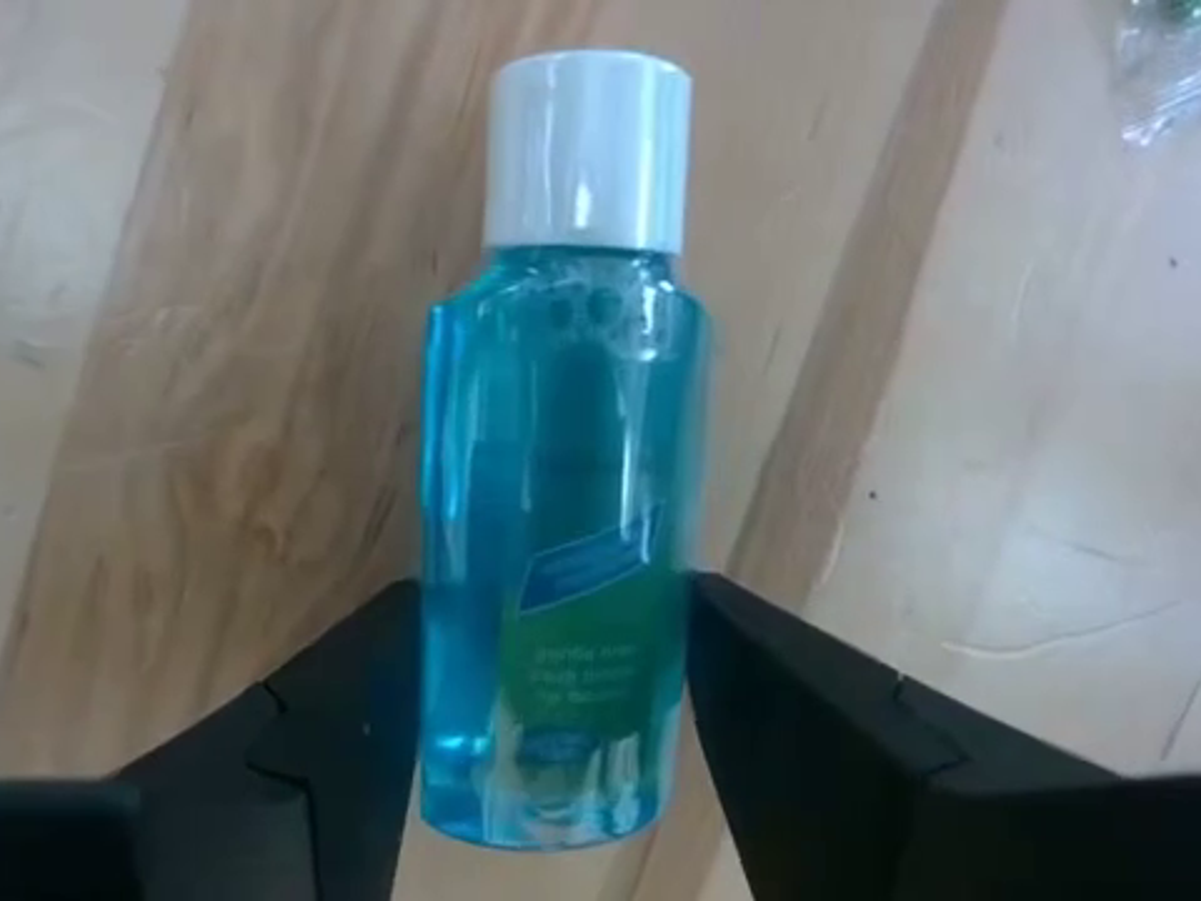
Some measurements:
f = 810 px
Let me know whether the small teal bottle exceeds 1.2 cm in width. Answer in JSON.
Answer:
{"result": true}
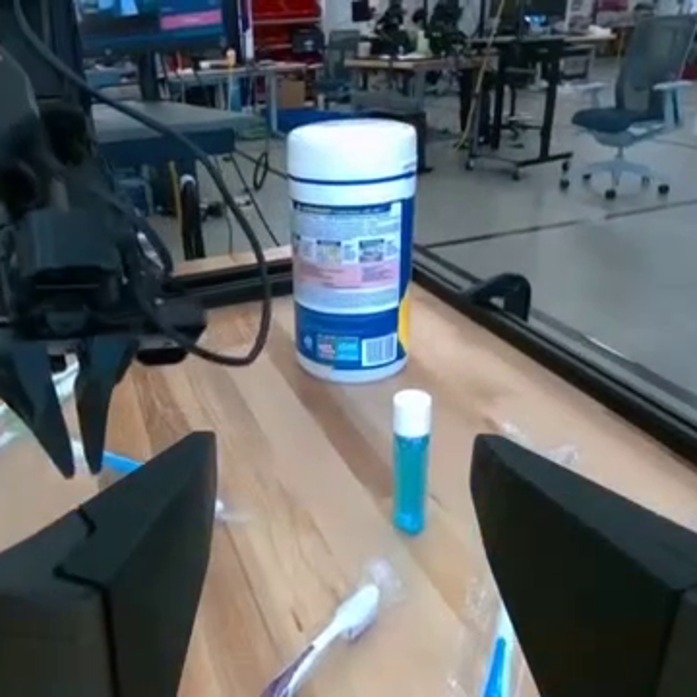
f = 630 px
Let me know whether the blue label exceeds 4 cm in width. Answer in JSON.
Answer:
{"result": true}
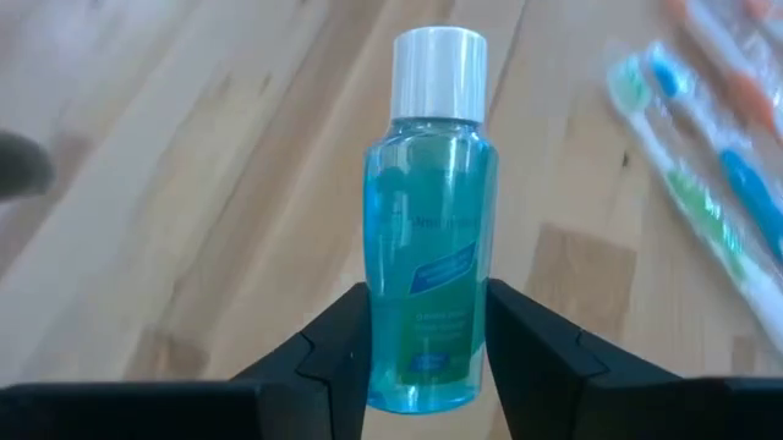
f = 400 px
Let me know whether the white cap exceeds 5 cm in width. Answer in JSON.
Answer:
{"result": false}
